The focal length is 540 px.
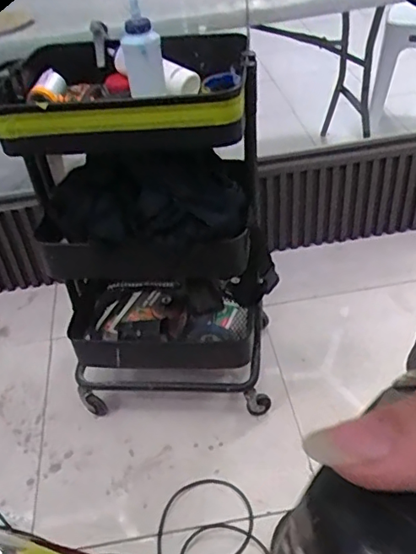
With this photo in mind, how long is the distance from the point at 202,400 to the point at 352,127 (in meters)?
1.296

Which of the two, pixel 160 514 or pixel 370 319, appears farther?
pixel 370 319

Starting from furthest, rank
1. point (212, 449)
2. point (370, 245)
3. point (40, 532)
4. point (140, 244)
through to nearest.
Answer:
point (370, 245) → point (212, 449) → point (40, 532) → point (140, 244)

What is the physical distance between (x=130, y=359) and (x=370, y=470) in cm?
111.3

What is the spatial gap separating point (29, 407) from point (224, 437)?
0.499 m

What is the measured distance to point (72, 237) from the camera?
1018 mm

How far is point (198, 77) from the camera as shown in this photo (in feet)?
3.186

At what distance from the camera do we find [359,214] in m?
1.700

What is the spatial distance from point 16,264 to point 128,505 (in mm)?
825

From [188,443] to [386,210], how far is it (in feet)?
3.148

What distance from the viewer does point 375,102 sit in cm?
210.8

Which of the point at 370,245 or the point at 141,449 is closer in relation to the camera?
the point at 141,449

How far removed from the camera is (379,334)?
1.478m

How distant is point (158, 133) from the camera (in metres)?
0.944

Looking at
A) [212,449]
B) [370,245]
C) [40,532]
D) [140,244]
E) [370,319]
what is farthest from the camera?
[370,245]

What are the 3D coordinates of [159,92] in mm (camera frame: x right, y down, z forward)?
(-78, -298, 877)

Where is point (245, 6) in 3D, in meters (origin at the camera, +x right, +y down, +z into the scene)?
(0.094, -0.669, 1.345)

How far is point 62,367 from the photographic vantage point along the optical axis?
4.774ft

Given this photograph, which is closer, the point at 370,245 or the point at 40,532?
the point at 40,532

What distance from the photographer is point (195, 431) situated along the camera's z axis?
1269mm

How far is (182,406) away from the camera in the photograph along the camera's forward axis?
132.1 centimetres

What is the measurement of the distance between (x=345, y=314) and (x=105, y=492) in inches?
30.92

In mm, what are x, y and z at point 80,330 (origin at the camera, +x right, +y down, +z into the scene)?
(-303, 128, 1286)
